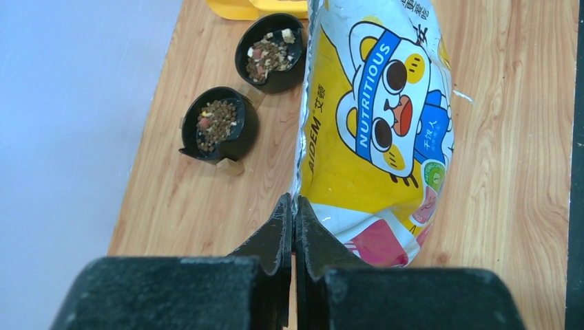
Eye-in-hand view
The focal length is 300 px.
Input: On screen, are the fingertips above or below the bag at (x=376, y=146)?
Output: below
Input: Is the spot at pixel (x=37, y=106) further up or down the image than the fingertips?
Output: up
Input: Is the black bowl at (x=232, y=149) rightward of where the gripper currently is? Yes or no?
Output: no
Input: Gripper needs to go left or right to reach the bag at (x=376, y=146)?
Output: right
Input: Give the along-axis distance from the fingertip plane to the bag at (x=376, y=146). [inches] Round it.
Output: 3 inches
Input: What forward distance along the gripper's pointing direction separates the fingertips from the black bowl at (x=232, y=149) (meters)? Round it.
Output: 0.23 meters
